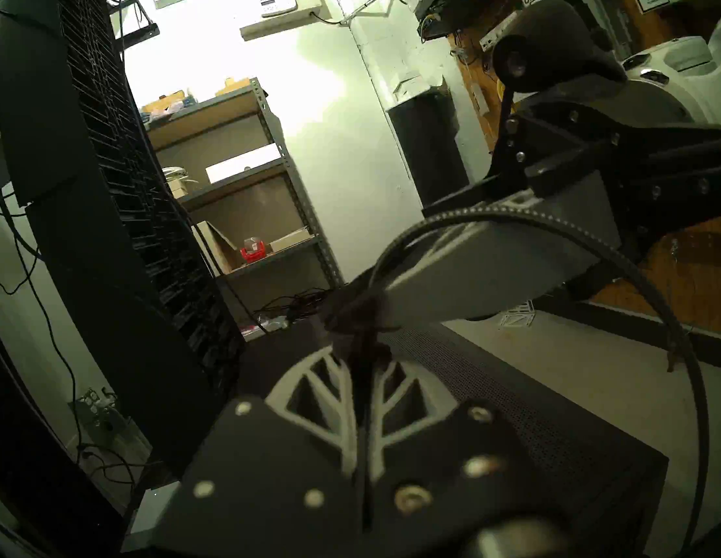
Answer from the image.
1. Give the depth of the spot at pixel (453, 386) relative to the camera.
Around 12.8 in.
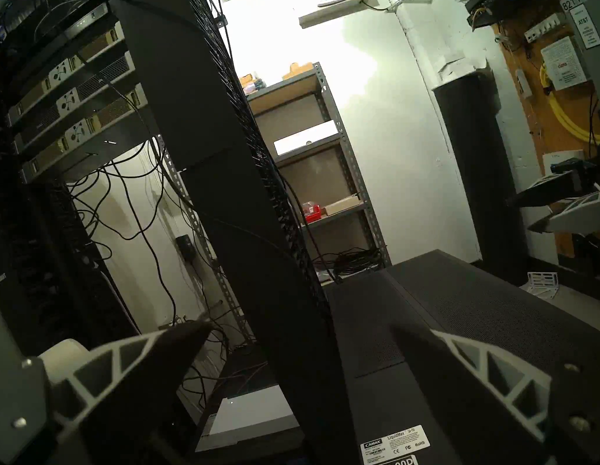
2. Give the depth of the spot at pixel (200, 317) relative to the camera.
Around 65.5 in.
